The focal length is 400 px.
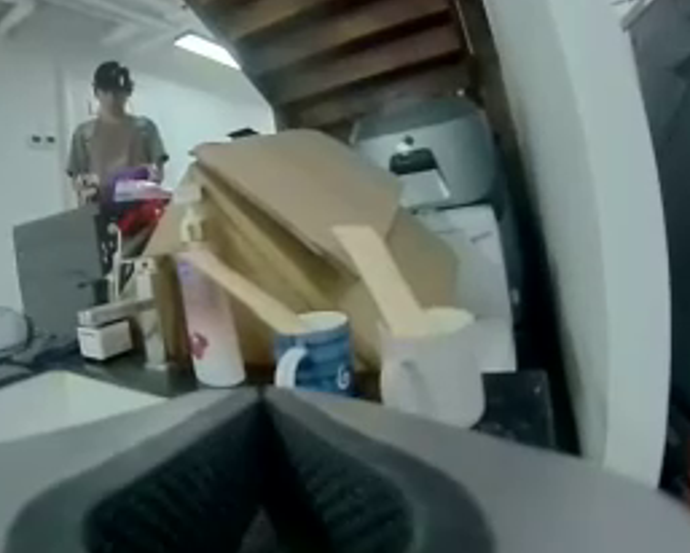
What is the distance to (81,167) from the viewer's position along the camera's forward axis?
158.9 centimetres

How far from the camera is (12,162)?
189.9 cm

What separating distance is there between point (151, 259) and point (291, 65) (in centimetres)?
195.8

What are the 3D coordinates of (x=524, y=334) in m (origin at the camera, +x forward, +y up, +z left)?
(1.407, -0.210, -0.618)

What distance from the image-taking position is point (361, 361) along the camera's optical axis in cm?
50.1

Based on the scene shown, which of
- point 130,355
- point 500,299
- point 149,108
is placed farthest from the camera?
point 149,108

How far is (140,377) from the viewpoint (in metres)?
0.550

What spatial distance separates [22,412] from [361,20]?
7.000 feet

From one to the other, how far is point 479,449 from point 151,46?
3.581 metres

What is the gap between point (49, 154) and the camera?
2.134 meters

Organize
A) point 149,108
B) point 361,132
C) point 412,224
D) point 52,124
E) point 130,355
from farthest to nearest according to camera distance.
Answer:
1. point 149,108
2. point 52,124
3. point 361,132
4. point 412,224
5. point 130,355

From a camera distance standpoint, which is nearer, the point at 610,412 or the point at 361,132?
the point at 610,412

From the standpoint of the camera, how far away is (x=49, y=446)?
0.070m

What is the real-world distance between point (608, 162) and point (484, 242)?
483 mm

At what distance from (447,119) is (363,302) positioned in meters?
1.063

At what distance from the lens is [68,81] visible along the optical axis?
220.4 centimetres

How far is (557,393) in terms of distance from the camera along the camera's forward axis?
1264 mm

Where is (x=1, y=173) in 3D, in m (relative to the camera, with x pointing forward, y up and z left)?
(1.844, 0.538, 2.060)

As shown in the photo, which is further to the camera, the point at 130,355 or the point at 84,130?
the point at 84,130

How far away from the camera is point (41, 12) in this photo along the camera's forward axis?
189.9 cm

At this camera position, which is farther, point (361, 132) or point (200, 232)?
point (361, 132)

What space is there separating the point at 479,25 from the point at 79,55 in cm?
276.9

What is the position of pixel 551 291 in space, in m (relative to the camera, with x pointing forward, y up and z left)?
(1.502, -0.075, -0.772)
